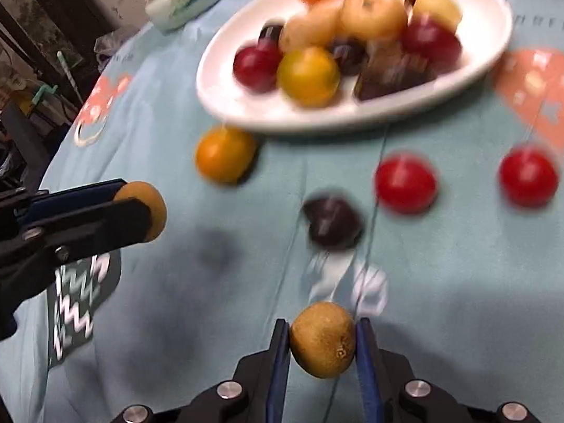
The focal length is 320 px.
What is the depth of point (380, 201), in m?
0.156
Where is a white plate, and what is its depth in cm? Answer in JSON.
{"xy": [484, 32], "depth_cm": 17.2}
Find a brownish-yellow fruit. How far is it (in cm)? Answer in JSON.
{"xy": [321, 339], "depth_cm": 10.9}
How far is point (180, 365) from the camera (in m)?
0.168
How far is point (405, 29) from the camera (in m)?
0.164
